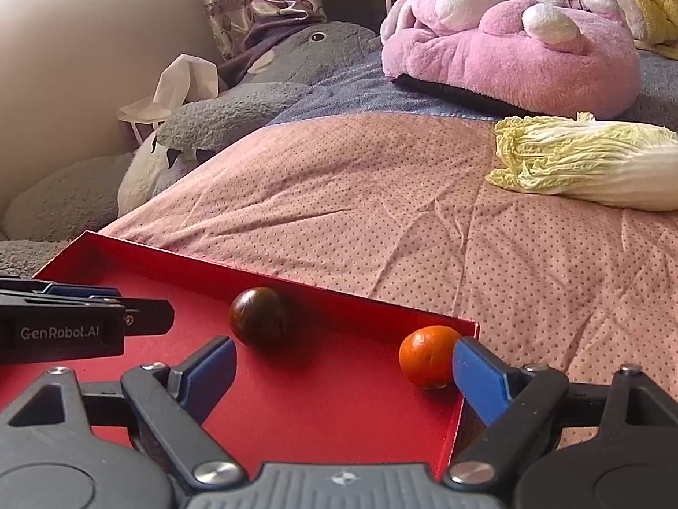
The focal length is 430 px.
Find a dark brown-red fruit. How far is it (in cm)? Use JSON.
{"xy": [261, 317], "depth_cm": 25.9}
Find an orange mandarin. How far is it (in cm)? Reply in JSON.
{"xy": [428, 355], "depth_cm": 22.3}
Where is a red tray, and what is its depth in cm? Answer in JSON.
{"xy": [335, 413], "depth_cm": 23.1}
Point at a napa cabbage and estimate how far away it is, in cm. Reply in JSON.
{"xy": [601, 164], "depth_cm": 32.4}
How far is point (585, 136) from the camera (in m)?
0.339
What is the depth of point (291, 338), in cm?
27.6
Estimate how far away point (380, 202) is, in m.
0.385
